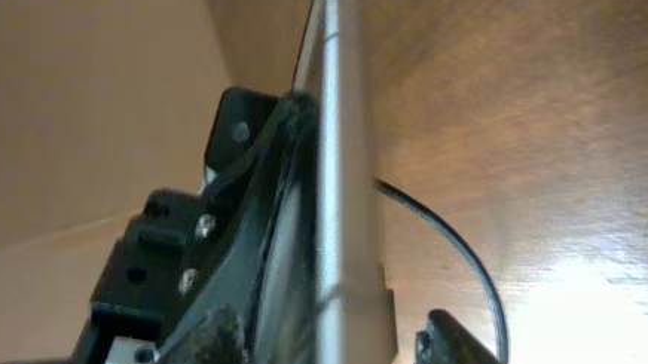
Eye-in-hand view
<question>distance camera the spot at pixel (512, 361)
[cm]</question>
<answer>34.6 cm</answer>
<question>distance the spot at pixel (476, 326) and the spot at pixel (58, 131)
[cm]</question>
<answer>71.9 cm</answer>
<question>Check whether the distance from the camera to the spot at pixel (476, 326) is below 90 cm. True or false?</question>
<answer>true</answer>
